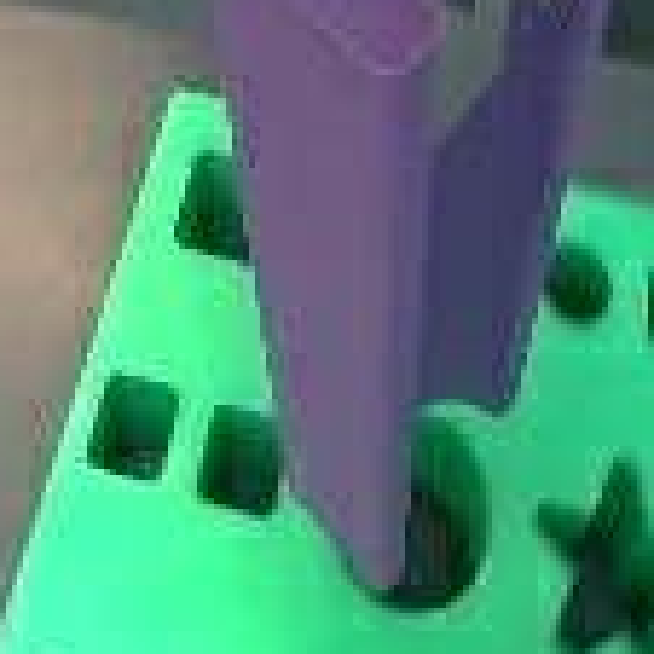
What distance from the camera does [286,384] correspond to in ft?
0.644

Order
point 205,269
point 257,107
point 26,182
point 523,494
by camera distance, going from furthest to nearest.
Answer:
point 26,182 → point 205,269 → point 523,494 → point 257,107

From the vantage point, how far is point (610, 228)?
1.119ft

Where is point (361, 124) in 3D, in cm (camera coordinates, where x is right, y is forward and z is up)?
(0.4, 11.2, 1.9)

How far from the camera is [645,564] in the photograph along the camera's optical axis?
313mm

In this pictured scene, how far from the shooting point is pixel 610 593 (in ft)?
1.078

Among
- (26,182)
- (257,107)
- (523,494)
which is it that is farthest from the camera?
(26,182)

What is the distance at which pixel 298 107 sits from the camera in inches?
4.74

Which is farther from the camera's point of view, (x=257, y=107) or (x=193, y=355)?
(x=193, y=355)

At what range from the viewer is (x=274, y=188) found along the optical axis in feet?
0.458

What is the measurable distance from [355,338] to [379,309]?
0.044 ft

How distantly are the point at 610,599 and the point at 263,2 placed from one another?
0.264 meters

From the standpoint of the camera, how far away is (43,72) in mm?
430

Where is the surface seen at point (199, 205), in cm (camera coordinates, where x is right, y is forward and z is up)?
(-5.1, 36.0, 3.7)

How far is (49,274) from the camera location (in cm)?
38.9

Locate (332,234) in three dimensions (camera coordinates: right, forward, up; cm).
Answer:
(0.1, 13.7, 1.1)

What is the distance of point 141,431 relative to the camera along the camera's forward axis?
1.123 feet

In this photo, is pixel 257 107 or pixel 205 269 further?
pixel 205 269

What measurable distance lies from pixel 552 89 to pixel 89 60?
0.321 m

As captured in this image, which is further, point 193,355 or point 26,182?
point 26,182

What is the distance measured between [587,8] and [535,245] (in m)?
0.055

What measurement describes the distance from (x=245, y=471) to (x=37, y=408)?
89 mm
